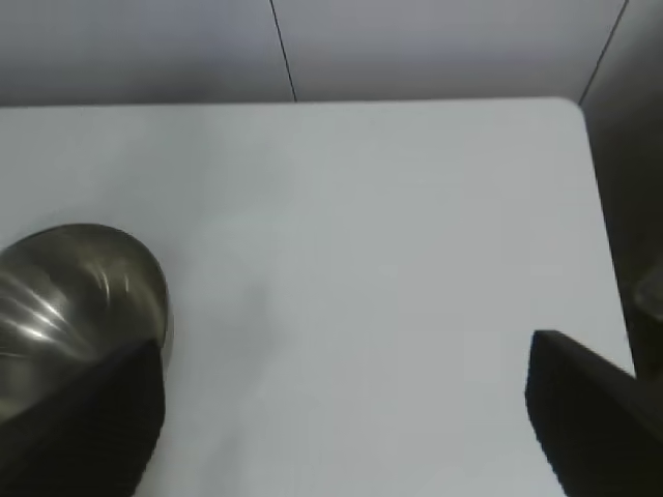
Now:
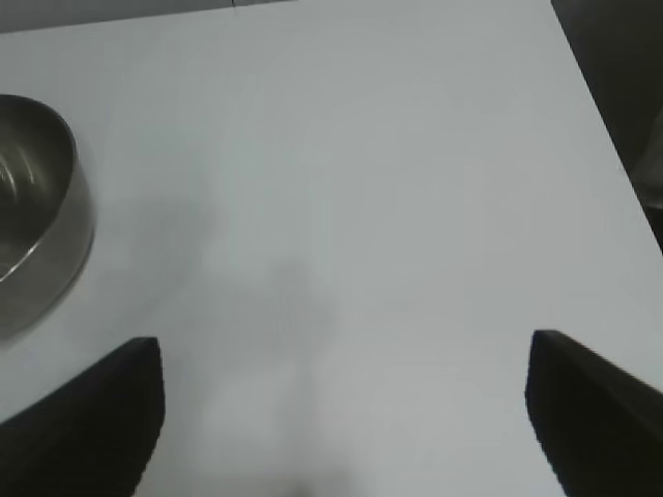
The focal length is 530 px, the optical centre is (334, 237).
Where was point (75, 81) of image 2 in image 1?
[147, 176]
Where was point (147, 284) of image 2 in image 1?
[209, 407]
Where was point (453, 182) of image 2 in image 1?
[471, 334]
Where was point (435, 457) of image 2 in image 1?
out of view
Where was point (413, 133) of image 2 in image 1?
[442, 273]
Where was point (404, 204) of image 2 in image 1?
[427, 352]
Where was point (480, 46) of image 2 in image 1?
[512, 178]
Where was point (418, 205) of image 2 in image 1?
[438, 354]
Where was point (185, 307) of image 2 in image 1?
[240, 435]
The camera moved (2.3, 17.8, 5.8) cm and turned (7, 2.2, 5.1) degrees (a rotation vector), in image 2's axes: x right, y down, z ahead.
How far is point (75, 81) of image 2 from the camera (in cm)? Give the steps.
In image 1: (147, 176)
Lens distortion: small
Without the rotation = (147, 176) rotated by (-7, -2.2, -5.1) degrees = (123, 258)
Disparity in y = 258 - 81 = 177 px
Pixels from centre = 258 - 237 = 21 px
Depth = (focal length · move down - pixels from centre · move ahead) / disparity = (530 · 17.8 - 21 · 5.8) / 177 = (9434 - 121.8) / 177 = 9312.2 / 177 = 52.6 cm
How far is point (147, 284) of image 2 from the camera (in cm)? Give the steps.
In image 1: (209, 407)
Lens distortion: small
Without the rotation = (209, 407) rotated by (-7, -2.2, -5.1) degrees = (200, 496)
Disparity in y = 496 - 284 = 212 px
Pixels from centre = 496 - 237 = 259 px
Depth = (focal length · move down - pixels from centre · move ahead) / disparity = (530 · 17.8 - 259 · 5.8) / 212 = (9434 - 1502.2) / 212 = 7931.8 / 212 = 37.4 cm
